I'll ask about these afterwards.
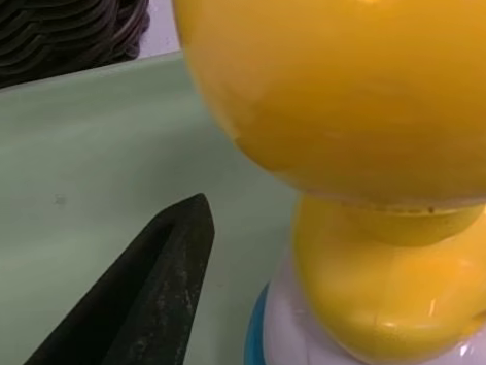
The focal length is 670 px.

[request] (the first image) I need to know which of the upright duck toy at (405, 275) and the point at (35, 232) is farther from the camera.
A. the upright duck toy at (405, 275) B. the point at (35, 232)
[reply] B. the point at (35, 232)
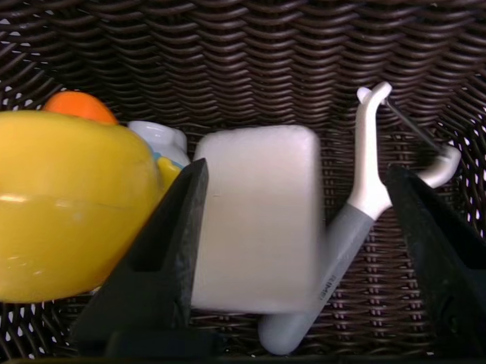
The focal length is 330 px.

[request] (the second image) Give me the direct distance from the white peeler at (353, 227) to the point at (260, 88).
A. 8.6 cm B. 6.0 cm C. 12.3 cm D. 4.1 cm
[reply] A. 8.6 cm
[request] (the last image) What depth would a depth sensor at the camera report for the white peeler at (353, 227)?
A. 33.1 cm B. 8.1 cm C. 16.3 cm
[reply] C. 16.3 cm
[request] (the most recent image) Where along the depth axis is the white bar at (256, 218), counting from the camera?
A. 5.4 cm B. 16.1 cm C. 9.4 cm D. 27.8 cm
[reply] B. 16.1 cm
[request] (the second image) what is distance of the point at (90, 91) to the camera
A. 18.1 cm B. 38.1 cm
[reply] A. 18.1 cm
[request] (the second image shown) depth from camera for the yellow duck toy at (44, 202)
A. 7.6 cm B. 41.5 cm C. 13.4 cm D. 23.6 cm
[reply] A. 7.6 cm
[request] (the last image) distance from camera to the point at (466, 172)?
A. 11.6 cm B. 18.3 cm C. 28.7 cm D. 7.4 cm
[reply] B. 18.3 cm
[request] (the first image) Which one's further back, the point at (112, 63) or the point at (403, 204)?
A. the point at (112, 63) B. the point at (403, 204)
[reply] A. the point at (112, 63)
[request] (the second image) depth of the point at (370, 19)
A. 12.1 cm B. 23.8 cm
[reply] A. 12.1 cm
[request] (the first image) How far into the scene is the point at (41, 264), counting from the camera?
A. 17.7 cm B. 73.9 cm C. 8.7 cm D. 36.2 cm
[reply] A. 17.7 cm
